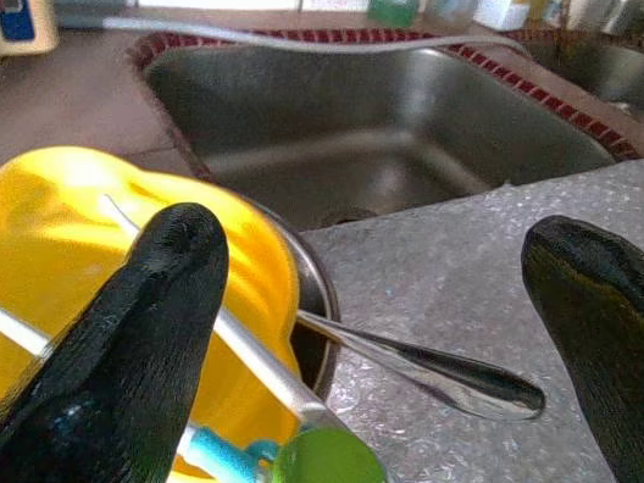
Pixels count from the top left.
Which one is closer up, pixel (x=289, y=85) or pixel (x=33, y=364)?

Pixel (x=33, y=364).

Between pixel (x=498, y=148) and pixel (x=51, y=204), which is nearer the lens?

Pixel (x=51, y=204).

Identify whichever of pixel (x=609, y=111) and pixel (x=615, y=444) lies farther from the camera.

Pixel (x=609, y=111).

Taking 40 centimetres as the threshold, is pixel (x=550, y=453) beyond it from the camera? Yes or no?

No.

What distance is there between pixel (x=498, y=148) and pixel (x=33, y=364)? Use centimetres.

Roughly 57.7 centimetres.

